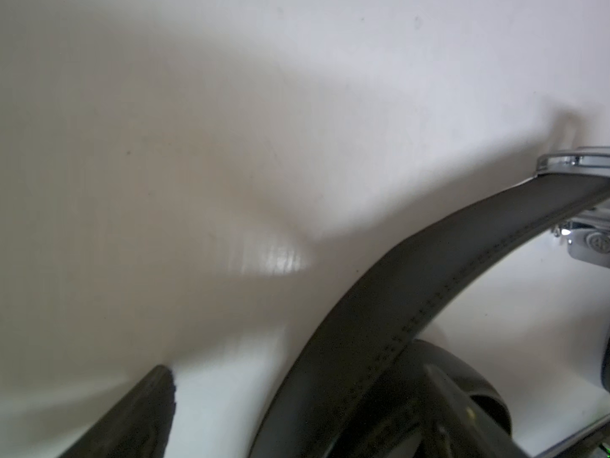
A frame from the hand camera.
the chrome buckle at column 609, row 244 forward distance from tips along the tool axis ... 6 cm
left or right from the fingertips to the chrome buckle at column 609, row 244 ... right
